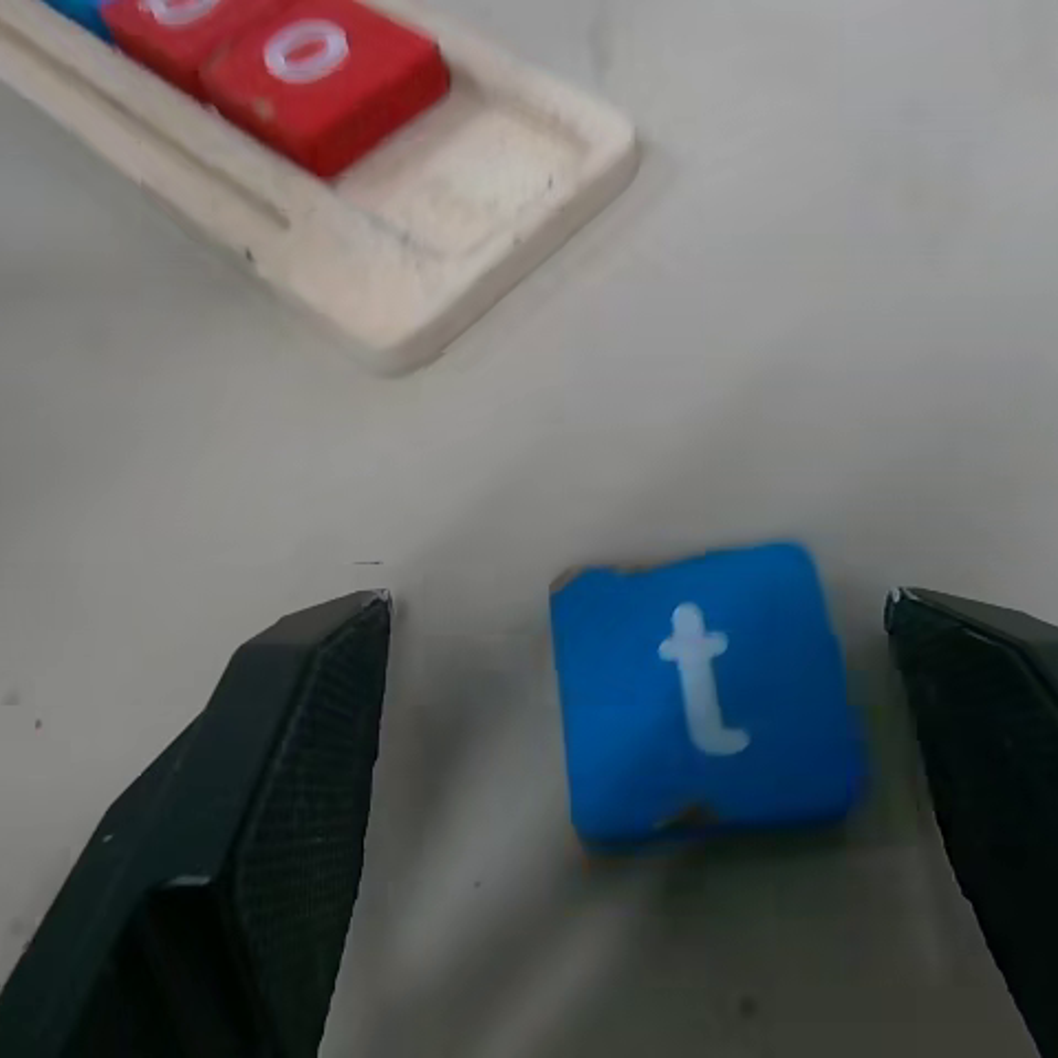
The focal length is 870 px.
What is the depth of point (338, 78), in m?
0.146
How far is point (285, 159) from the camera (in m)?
0.146
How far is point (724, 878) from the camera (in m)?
0.092
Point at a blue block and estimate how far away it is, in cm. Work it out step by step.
Location: (708, 717)
Opposite edges: (563, 709), (843, 678)
Span in the image = √((843 - 563)² + (709 - 678)²) = 282 px
True span ≈ 3.1 cm
Distance = focal length × true span / span in the image = 870 × 3.1 / 282 = 9.6 cm
